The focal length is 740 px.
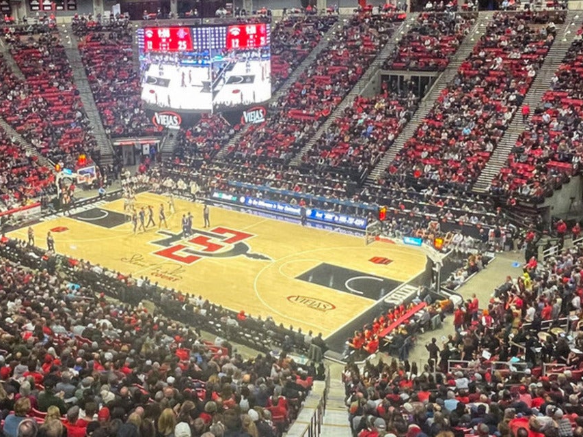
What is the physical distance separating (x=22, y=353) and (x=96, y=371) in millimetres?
1559

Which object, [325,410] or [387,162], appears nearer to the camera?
[325,410]

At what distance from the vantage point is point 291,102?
5152 centimetres

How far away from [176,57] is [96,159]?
1381 cm

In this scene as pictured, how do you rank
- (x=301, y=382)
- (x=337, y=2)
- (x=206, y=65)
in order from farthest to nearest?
(x=337, y=2) → (x=206, y=65) → (x=301, y=382)

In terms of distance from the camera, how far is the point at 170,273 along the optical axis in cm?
3047

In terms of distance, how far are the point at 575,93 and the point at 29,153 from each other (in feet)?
106

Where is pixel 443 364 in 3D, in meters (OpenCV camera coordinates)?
(4.09, 3.96, 20.51)

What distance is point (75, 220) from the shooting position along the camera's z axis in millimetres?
38436

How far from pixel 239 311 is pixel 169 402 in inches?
584

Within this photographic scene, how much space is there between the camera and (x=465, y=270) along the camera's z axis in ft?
99.2

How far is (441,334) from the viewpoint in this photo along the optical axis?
24.8m

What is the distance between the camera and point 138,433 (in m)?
9.07

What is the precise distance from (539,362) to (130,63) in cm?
4516

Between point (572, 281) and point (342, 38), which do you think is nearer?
point (572, 281)

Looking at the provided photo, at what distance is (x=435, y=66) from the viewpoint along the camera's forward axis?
4891cm

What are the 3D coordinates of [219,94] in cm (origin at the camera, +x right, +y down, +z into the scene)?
(-377, -649, 3847)

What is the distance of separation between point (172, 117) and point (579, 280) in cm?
2389

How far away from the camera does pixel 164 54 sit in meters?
38.1

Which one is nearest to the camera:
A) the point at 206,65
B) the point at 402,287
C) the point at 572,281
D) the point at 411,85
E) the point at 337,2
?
the point at 572,281

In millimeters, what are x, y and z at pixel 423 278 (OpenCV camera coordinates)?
(5233, 2392, 30172)

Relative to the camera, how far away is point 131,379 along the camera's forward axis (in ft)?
44.1

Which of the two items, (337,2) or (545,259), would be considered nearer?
(545,259)
